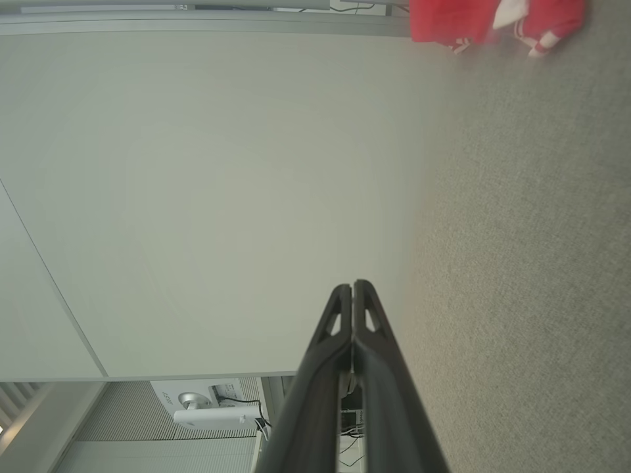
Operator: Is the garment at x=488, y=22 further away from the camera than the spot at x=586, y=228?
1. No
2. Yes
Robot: 2
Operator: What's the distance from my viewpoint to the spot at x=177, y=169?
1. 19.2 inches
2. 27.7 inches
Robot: 2
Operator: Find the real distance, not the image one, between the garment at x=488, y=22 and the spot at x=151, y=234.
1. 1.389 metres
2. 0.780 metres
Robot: 2
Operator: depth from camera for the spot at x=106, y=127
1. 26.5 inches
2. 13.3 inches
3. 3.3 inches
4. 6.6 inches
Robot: 1
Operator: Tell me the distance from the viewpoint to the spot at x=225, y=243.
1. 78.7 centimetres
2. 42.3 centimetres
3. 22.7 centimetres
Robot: 1
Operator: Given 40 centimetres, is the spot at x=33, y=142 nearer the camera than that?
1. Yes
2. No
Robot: 2
